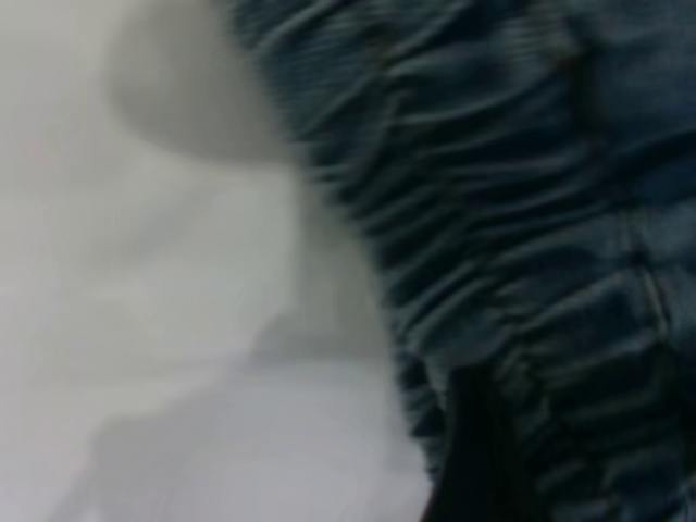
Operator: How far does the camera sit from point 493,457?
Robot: Close to 9.5 centimeters.
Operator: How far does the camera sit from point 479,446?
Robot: Close to 9.8 centimeters.
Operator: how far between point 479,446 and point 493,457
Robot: Straight line: 0.4 centimeters.
